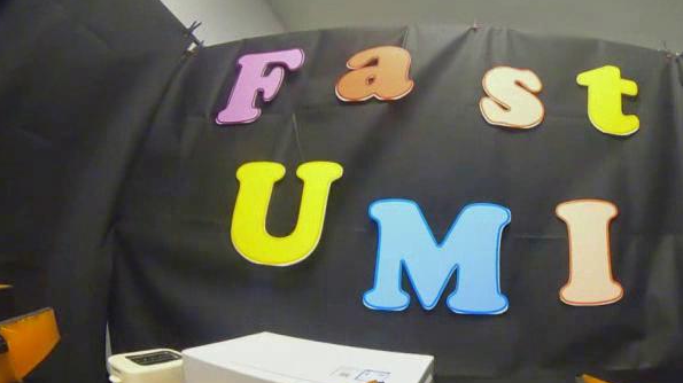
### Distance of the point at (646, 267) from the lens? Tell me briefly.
It's about 65 cm away.

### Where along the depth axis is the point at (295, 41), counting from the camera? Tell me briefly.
Close to 126 cm.

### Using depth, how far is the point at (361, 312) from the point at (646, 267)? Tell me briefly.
Straight line: 74 cm.

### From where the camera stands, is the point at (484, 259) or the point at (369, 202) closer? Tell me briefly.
The point at (484, 259) is nearer.

